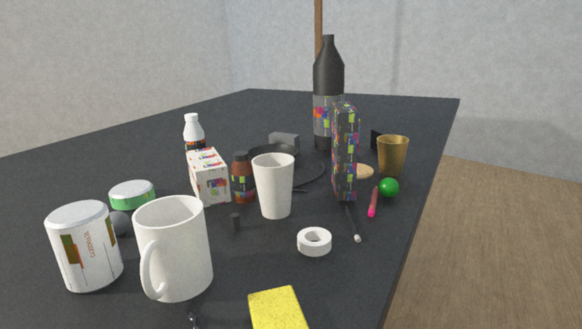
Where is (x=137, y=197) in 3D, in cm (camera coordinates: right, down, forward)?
(-30.6, 6.6, 67.8)

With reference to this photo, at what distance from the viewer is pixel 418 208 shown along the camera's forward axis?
647mm

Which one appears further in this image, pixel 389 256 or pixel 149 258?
pixel 389 256

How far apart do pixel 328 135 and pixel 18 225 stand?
0.727 m

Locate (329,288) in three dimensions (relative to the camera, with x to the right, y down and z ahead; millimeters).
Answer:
(51, 168, 457)

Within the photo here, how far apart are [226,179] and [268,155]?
4.11 inches

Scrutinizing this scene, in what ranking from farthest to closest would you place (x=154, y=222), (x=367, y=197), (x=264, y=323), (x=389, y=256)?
(x=367, y=197)
(x=389, y=256)
(x=154, y=222)
(x=264, y=323)

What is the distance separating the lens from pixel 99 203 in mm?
476

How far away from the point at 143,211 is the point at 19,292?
0.704 feet

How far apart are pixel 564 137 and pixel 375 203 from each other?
7.672 feet

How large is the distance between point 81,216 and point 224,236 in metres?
0.219

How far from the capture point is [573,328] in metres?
1.215

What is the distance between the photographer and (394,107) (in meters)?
1.461

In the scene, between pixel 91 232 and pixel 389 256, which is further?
pixel 389 256

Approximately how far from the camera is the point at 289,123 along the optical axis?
1273 millimetres

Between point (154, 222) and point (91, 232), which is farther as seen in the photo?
point (154, 222)

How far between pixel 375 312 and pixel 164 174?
0.630 m

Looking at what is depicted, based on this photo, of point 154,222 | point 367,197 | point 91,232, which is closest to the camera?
point 91,232

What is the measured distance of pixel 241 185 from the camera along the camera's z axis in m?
0.679

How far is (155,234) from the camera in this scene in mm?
407

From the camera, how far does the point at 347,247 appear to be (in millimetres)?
541

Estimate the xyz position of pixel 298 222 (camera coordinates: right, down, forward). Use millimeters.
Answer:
(14, 105, 618)

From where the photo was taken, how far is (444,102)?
151.0 cm
